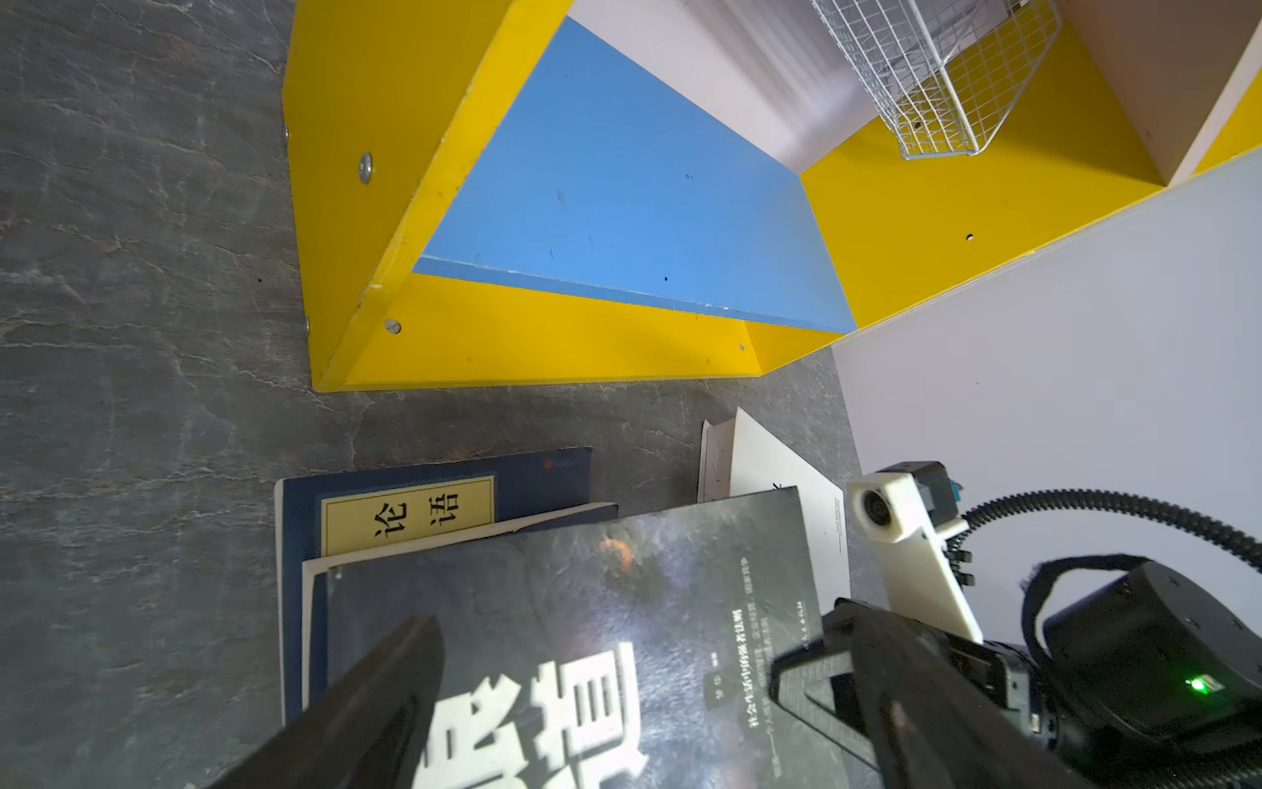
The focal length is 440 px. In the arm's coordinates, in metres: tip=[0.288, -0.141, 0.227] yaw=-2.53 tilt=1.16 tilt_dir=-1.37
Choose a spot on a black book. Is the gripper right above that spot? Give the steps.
Black book: pixel (615, 628)
Where the gripper would land: (355, 660)
Gap right in the picture ≈ 0.061 m
Gap up in the picture ≈ 0.009 m
Picture right, in the arm's axes = (cos(yaw), sin(yaw)) = (cos(-2.53), sin(-2.53)) = (-0.819, -0.574)
Picture up, in the arm's axes = (-sin(yaw), cos(yaw)) = (0.574, -0.819)
Move = gap right × picture right + gap up × picture up = 0.061 × (-0.819, -0.574) + 0.009 × (0.574, -0.819) = (-0.045, -0.042) m
Goal = tip + move = (0.288, -0.141) + (-0.045, -0.042) = (0.243, -0.183) m
Length of the move = √((-0.045)² + (-0.042)²) = 0.062 m
Lined up (within 0.02 m)? 0.062 ≥ 0.02, so no
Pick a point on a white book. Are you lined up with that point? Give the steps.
White book: pixel (747, 461)
Where the gripper would land: (355, 660)
Gap right in the picture ≈ 0.302 m
Gap up in the picture ≈ 0.164 m
Picture right, in the arm's axes = (cos(yaw), sin(yaw)) = (cos(-2.53), sin(-2.53)) = (-0.819, -0.574)
Picture up, in the arm's axes = (-sin(yaw), cos(yaw)) = (0.574, -0.819)
Move = gap right × picture right + gap up × picture up = 0.302 × (-0.819, -0.574) + 0.164 × (0.574, -0.819) = (-0.153, -0.308) m
Goal = tip + move = (0.288, -0.141) + (-0.153, -0.308) = (0.135, -0.449) m
Length of the move = √((-0.153)² + (-0.308)²) = 0.344 m
Lined up (within 0.02 m)? 0.344 ≥ 0.02, so no
